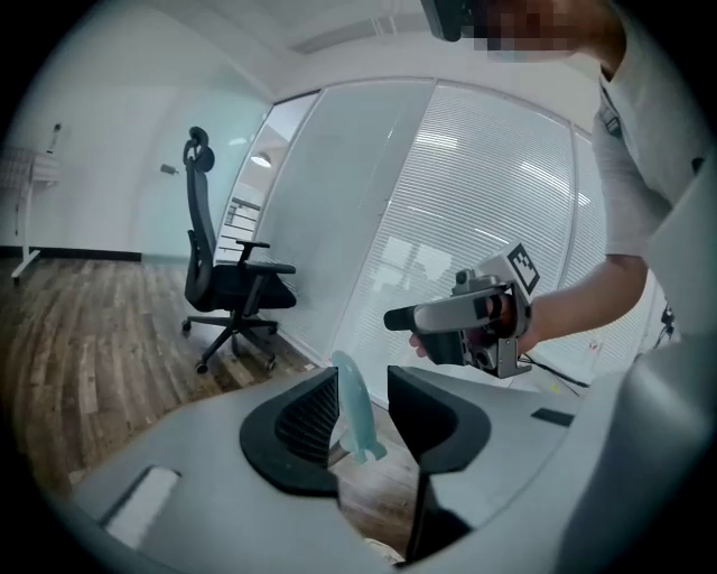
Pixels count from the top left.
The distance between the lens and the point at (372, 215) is 40 inches.
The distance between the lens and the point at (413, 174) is 35 inches.
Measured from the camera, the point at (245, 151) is 62 inches away.
